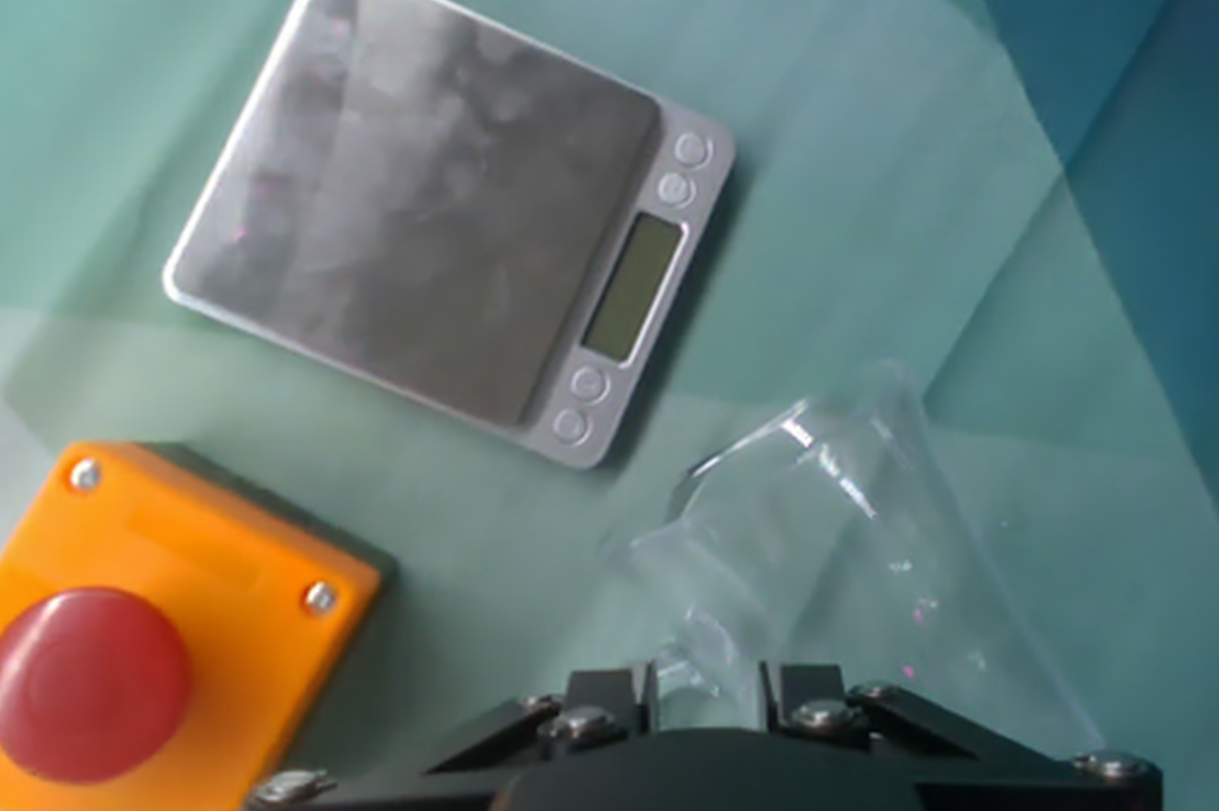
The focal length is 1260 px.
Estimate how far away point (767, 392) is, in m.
0.358
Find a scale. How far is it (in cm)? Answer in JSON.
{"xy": [448, 225], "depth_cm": 33.7}
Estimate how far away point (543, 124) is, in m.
0.342
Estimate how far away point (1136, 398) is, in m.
0.368
